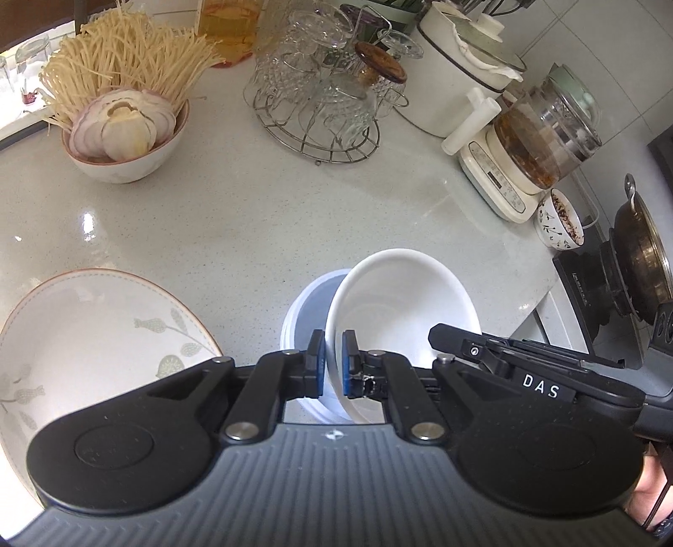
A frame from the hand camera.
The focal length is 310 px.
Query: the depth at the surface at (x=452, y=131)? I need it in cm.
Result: about 44.4 cm
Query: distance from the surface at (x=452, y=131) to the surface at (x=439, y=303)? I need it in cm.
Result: about 35.9 cm
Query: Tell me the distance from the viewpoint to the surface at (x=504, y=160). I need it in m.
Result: about 0.444 m
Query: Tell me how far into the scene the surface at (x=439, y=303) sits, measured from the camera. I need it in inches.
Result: about 7.9 in
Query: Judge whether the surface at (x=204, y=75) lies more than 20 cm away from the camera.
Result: yep
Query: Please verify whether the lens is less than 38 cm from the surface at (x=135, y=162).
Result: yep
